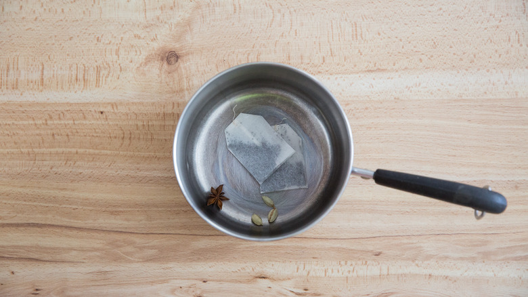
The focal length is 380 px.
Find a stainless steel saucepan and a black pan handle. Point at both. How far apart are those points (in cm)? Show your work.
Stainless steel saucepan: pixel (317, 144), depth ≈ 40.4 cm
Black pan handle: pixel (440, 190), depth ≈ 29.9 cm
Difference across the image ≈ 9.1 cm
Depth difference = 40.4 − 29.9 = 10.5 cm
Straight-line distance = √(difference across the image² + depth difference²) = √(9.1² + 10.5²) = 13.9 cm
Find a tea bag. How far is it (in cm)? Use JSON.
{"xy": [256, 145], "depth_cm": 39.5}
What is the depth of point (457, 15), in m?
0.408
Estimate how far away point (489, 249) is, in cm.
40.0
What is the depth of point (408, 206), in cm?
39.6
